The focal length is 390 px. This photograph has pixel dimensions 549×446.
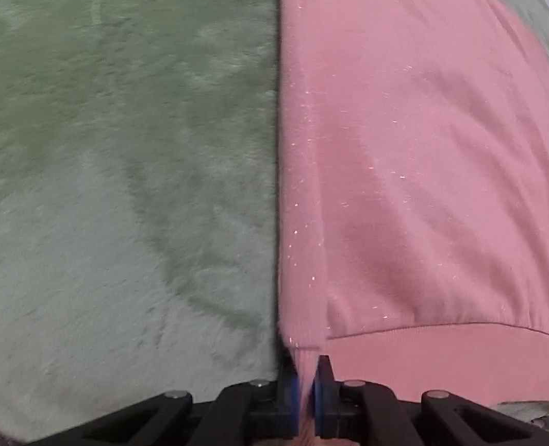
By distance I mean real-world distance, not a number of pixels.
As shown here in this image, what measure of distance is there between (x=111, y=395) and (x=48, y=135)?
85 mm

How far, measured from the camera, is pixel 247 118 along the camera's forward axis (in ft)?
0.500

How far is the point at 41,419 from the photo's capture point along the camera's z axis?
88 millimetres

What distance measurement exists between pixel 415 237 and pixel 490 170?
121 mm

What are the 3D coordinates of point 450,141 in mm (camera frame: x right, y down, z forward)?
(112, -56, 228)

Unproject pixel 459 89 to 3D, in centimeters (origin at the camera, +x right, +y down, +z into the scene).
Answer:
(13.3, -10.3, 25.2)

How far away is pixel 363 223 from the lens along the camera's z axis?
0.167 m

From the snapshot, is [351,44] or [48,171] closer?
[48,171]

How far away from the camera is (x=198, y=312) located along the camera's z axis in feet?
0.404

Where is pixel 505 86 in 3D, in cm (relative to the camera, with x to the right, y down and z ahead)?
(22.3, -14.5, 31.7)

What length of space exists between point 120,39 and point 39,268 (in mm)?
90

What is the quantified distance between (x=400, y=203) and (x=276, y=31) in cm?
10.6

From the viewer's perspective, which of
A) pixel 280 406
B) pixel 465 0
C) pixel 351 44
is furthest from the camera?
pixel 465 0

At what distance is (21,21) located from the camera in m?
0.111

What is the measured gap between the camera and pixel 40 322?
0.313 feet

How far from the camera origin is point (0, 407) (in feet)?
0.269

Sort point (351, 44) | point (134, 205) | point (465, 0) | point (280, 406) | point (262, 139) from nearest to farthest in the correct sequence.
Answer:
point (280, 406), point (134, 205), point (262, 139), point (351, 44), point (465, 0)

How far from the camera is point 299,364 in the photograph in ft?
0.422

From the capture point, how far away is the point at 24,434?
0.083 m

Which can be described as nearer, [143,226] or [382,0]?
[143,226]

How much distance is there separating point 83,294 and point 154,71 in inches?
3.35

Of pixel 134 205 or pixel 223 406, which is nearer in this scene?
pixel 223 406

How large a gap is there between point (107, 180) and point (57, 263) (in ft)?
0.101
